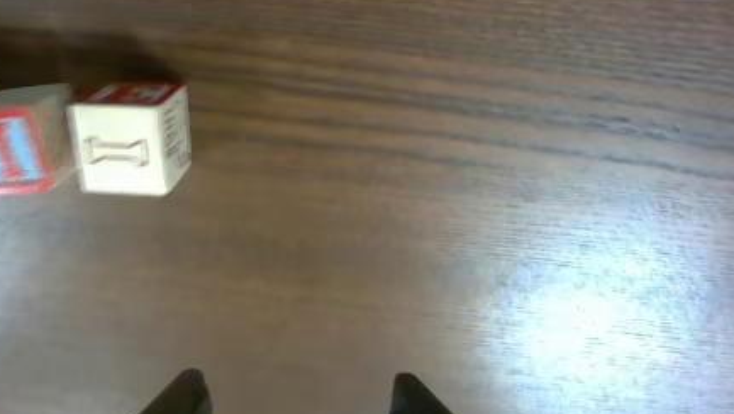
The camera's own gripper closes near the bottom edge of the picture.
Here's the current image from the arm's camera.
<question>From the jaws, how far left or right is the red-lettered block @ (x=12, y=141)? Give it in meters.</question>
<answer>It comes to 0.09 meters to the left.</answer>
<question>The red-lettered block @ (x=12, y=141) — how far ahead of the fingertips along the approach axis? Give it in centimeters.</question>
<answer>That'd be 10 centimeters.</answer>
